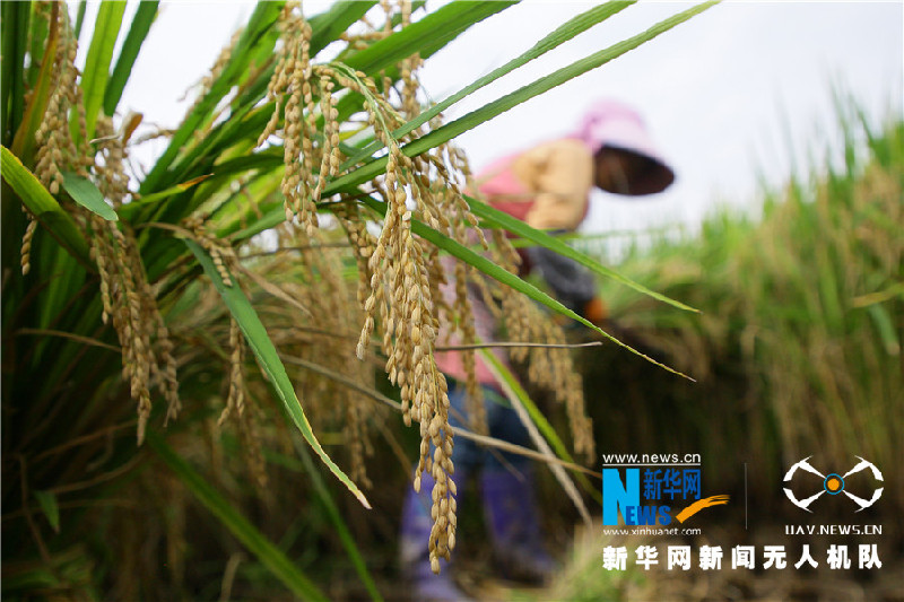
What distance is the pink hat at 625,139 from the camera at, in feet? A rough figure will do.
8

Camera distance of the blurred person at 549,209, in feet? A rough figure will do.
7

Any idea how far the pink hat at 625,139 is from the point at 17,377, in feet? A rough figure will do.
6

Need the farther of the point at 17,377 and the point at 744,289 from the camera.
point at 744,289

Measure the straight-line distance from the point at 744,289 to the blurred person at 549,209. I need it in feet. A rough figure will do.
2

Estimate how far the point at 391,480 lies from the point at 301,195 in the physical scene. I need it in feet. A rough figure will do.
6

